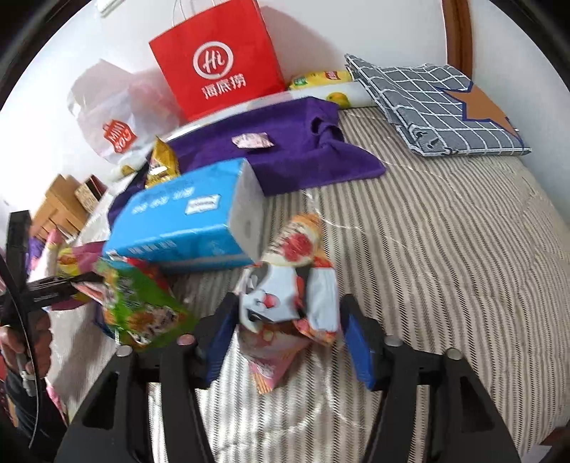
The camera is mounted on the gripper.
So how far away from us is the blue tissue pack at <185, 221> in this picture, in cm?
14.4

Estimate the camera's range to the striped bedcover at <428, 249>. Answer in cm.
14.8

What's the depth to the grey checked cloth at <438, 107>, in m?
0.234

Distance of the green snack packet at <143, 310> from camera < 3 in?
No.

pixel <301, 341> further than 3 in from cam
Yes.

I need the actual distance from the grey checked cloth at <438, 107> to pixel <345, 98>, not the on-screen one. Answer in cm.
16.2

